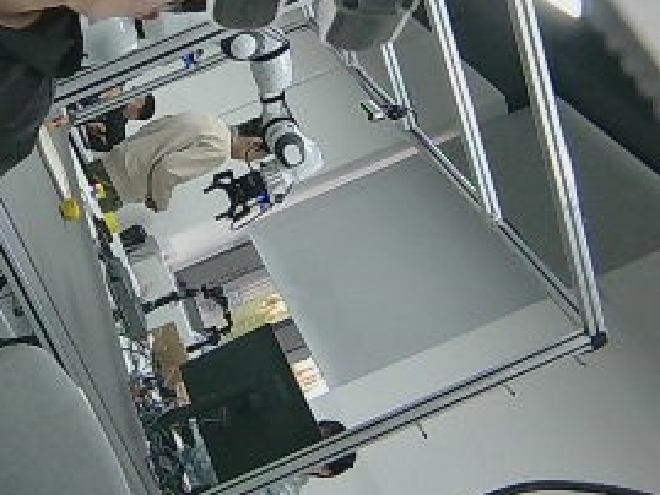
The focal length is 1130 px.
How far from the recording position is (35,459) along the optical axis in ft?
4.564

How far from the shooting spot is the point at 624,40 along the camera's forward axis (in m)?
0.097

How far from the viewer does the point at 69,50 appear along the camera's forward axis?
121.8 cm

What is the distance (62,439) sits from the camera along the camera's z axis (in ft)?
4.600
